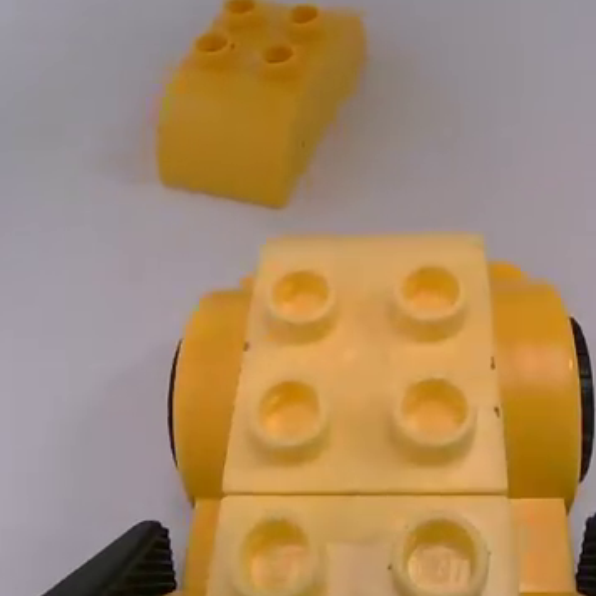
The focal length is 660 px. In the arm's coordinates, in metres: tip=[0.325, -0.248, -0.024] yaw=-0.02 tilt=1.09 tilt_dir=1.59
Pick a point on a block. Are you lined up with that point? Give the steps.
Block: at (256, 89)
Going straight down, the gripper lands at: (377, 555)
Error right in the picture ≈ -0.025 m
Error up in the picture ≈ 0.097 m
Picture right, in the arm's axes = (cos(yaw), sin(yaw)) = (cos(-0.02), sin(-0.02)) = (1.000, -0.020)
Picture up, in the arm's axes = (-sin(yaw), cos(yaw)) = (0.020, 1.000)
Move = error right × picture right + error up × picture up = -0.025 × (1.000, -0.020) + 0.097 × (0.020, 1.000) = (-0.023, 0.098) m
Goal = tip + move = (0.325, -0.248) + (-0.023, 0.098) = (0.302, -0.150) m
Distance to move = √((-0.023)² + 0.098²) = 0.101 m
Lined up (within 0.02 m)? 0.101 ≥ 0.02, so no
